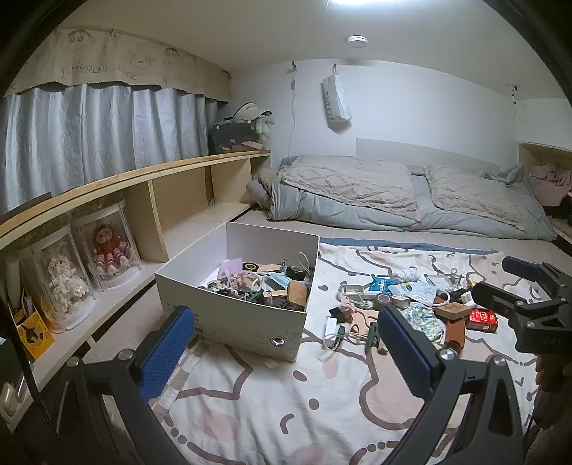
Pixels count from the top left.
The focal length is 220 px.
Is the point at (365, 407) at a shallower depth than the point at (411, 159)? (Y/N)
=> Y
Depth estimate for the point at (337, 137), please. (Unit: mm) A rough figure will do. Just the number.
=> 1216
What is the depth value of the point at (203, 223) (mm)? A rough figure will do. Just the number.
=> 891
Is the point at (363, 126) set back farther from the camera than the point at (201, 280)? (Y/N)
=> Y
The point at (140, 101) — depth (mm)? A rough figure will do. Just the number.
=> 627
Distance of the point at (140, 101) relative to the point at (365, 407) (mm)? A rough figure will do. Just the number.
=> 1170
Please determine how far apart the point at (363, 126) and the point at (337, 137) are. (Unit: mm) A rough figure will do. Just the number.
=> 180
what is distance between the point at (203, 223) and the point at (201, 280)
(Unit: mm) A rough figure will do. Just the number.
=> 456
